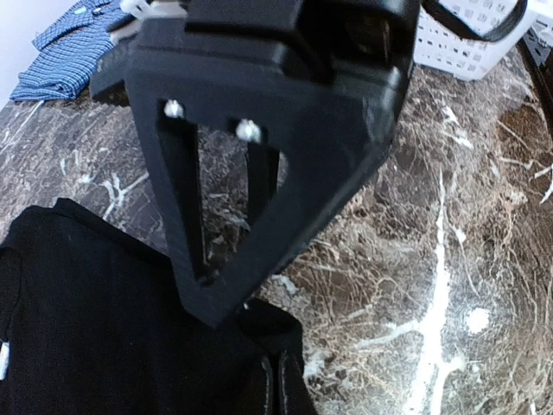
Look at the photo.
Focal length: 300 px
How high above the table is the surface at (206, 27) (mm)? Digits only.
128
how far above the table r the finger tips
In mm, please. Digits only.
50
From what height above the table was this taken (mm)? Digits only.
156
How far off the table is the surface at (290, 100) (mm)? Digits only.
120
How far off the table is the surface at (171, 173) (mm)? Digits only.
97
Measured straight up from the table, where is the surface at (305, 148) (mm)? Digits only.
114
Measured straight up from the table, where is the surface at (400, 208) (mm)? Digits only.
0
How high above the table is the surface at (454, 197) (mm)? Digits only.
0
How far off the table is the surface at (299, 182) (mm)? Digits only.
107
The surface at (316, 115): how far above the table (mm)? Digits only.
119
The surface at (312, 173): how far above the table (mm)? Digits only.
110
